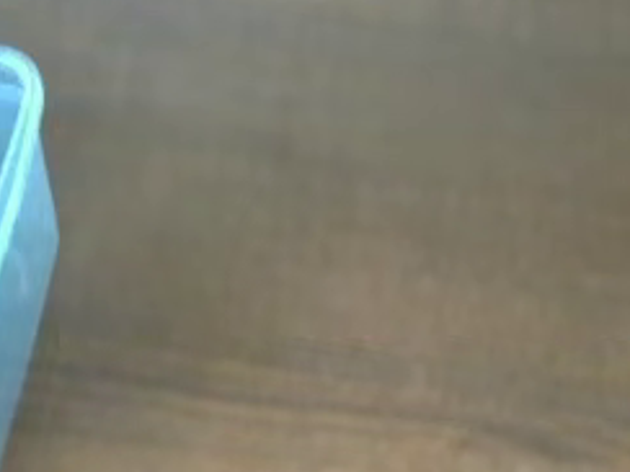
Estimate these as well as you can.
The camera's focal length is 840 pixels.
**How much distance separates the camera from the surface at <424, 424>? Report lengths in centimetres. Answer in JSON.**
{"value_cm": 36.2}

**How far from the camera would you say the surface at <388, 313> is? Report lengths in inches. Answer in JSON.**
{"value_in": 15.5}

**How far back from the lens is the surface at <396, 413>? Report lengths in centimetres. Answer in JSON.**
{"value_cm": 36.4}

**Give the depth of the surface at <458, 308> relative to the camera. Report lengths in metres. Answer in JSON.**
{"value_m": 0.398}

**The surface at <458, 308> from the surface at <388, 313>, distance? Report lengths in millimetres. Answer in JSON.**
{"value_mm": 34}

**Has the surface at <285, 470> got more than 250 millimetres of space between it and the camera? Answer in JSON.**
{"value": true}

